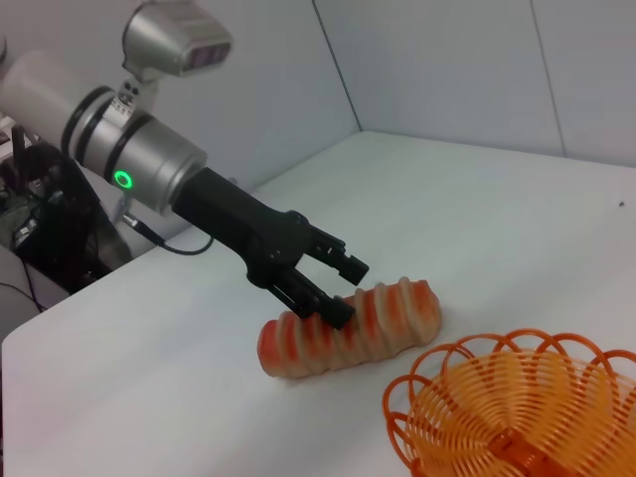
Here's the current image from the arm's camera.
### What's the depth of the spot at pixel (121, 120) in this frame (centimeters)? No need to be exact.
It's roughly 37 centimeters from the lens.

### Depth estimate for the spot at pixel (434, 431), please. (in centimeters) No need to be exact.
34 centimeters or so.

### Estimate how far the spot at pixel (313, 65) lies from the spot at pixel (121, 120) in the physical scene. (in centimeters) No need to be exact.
Approximately 60 centimeters.

